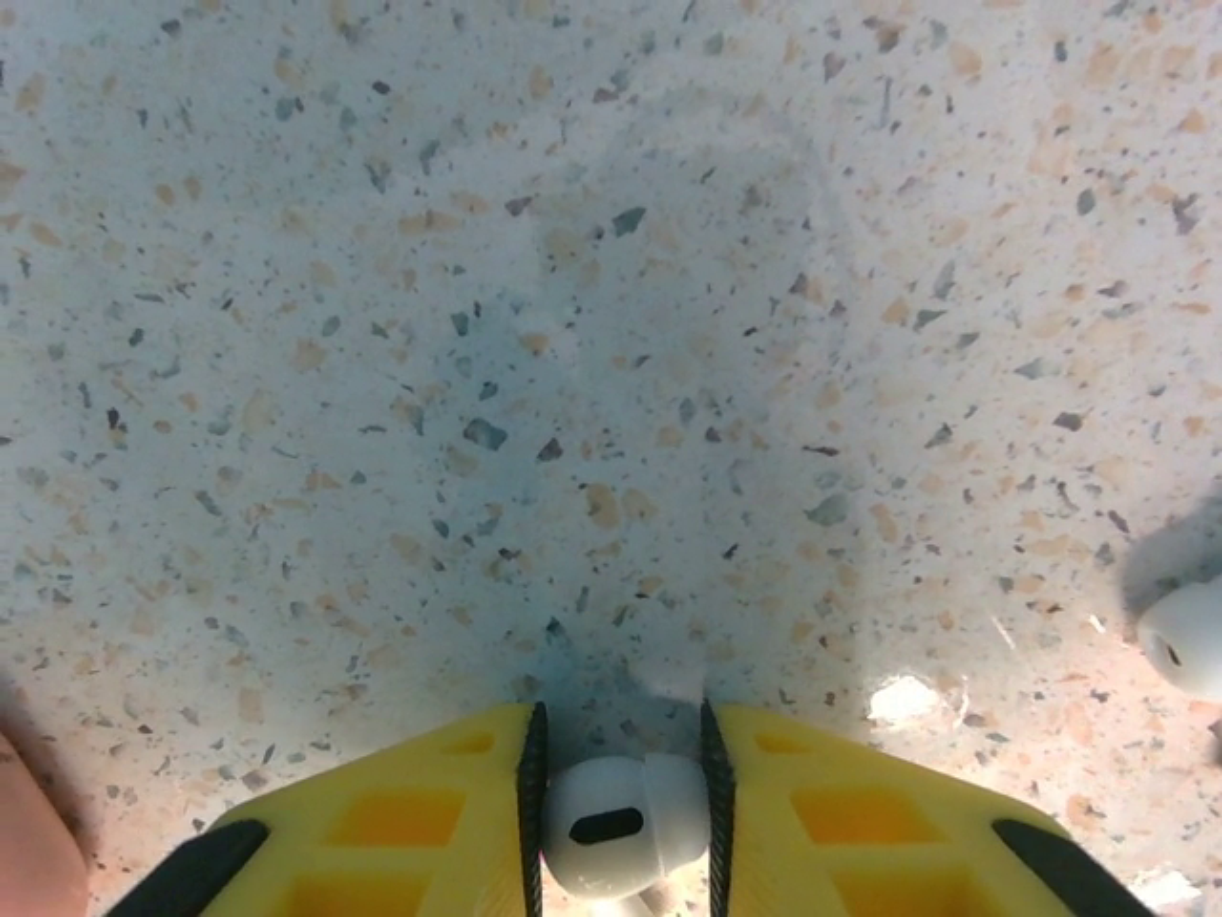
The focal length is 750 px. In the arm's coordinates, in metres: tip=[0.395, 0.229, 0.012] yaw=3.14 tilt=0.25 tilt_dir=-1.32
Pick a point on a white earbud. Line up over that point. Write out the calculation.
White earbud: pixel (1180, 629)
Going straight down, the gripper lands at: (624, 744)
Error right in the image: about 0.060 m
Error up in the image: about 0.019 m
Image right, in the arm's axes = (cos(yaw), sin(yaw)) = (cos(3.14), sin(3.14)) = (-1.000, 0.002)
Image up, in the arm's axes = (-sin(yaw), cos(yaw)) = (-0.002, -1.000)
Move = error right * image right + error up * image up = 0.060 * (-1.000, 0.002) + 0.019 * (-0.002, -1.000) = (-0.060, -0.019) m
Goal = tip + move = (0.395, 0.229) + (-0.060, -0.019) = (0.335, 0.210) m
Length of the move = sqrt((-0.060)^2 + (-0.019)^2) = 0.063 m
Already lined up (within 0.02 m)? 0.063 >= 0.02, so no
